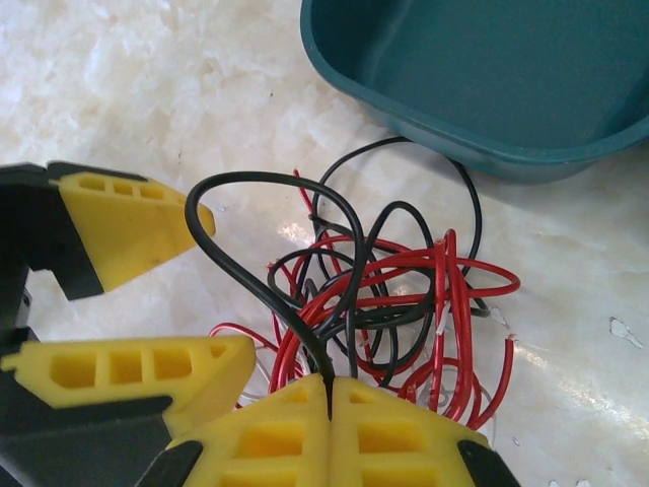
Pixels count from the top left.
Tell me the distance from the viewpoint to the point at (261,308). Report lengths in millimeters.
243 mm
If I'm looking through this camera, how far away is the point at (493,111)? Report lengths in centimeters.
21.3 cm
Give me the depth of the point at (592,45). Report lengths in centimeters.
20.0 cm
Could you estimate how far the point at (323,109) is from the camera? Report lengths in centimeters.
25.2 cm
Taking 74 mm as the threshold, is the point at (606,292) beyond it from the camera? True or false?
True
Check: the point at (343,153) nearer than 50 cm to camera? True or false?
True
